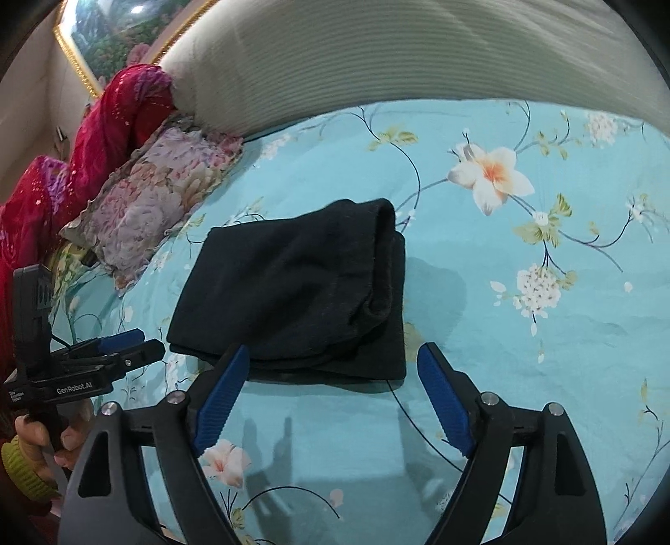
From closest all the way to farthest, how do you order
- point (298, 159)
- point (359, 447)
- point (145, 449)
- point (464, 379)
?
point (464, 379) → point (359, 447) → point (145, 449) → point (298, 159)

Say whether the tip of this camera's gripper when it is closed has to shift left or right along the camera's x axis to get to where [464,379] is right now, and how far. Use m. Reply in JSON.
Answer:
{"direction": "right", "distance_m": 0.050}

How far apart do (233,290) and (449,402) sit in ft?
0.63

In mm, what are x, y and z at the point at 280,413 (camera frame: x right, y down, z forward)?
(-46, 119, 202)

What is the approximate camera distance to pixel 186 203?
0.48m

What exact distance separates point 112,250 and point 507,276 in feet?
2.17

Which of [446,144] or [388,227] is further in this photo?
[446,144]

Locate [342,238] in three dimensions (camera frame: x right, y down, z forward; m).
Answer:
(0.007, -0.028, 0.179)

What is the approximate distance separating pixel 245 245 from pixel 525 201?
0.30m

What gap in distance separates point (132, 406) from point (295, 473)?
278 millimetres

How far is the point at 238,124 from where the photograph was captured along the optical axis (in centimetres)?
48.3

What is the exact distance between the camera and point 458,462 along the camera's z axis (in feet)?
0.43

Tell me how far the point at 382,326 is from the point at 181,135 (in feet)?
2.06

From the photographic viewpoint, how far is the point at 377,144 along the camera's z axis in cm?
31.8

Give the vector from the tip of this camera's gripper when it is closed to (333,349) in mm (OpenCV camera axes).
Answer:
(-1, 12, 42)

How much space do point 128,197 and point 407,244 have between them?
0.56 metres

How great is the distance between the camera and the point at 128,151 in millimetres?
414

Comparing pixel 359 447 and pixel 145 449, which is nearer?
pixel 359 447

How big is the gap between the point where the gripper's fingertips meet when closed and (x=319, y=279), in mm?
69

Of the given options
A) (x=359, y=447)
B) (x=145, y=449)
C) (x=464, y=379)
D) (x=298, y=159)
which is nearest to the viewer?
(x=464, y=379)

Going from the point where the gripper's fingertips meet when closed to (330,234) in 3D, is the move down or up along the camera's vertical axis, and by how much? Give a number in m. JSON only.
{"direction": "up", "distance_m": 0.068}

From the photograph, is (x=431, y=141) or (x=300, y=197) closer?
(x=431, y=141)

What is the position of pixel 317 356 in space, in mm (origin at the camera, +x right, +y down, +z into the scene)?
(-11, 56, 177)

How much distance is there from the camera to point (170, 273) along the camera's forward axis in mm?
382

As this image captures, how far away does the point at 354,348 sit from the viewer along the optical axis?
17.4cm

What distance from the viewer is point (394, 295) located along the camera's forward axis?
0.18 metres

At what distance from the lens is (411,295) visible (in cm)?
21.7
